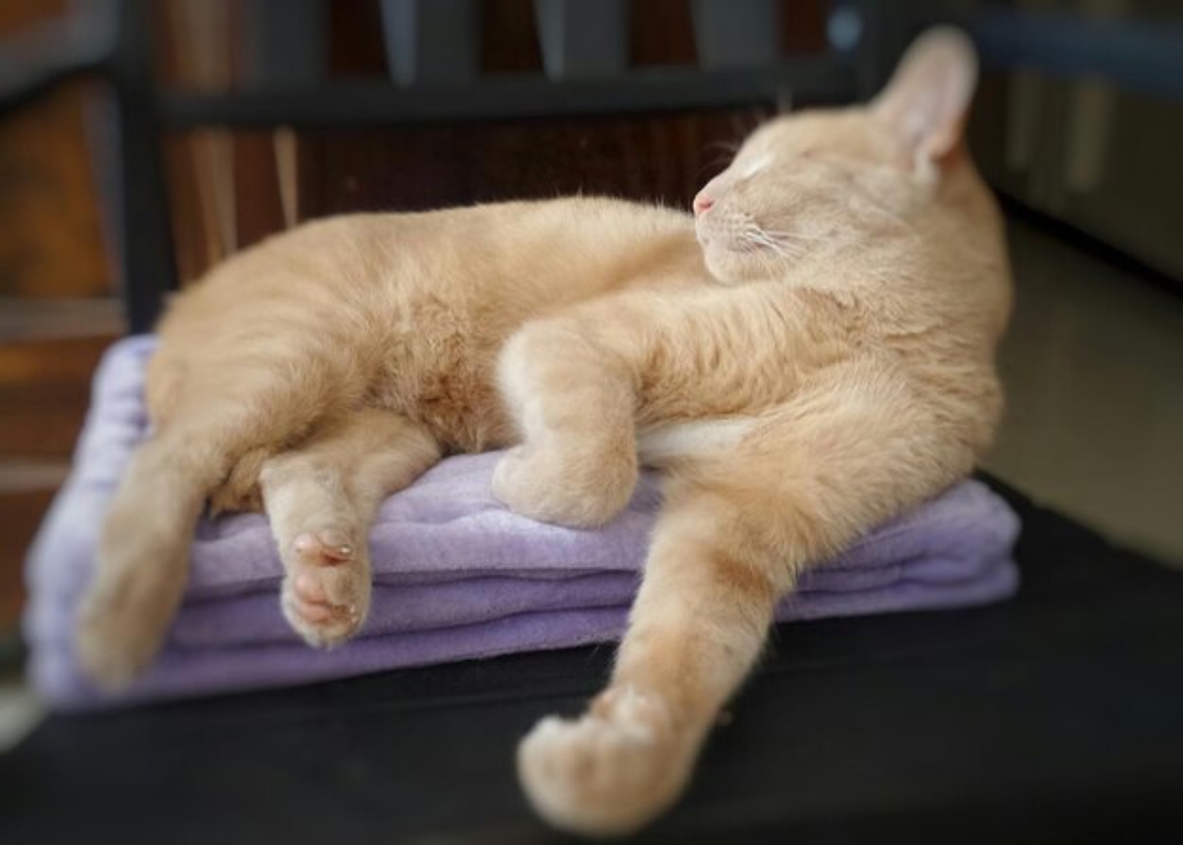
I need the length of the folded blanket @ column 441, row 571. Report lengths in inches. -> I'd guess 15.7 inches.
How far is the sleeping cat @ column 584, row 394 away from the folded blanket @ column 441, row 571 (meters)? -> About 0.098 meters, straight-line.
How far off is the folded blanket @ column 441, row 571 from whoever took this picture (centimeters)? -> That's 72.2 centimeters.
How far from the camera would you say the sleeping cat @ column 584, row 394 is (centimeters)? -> It's 75.3 centimeters away.
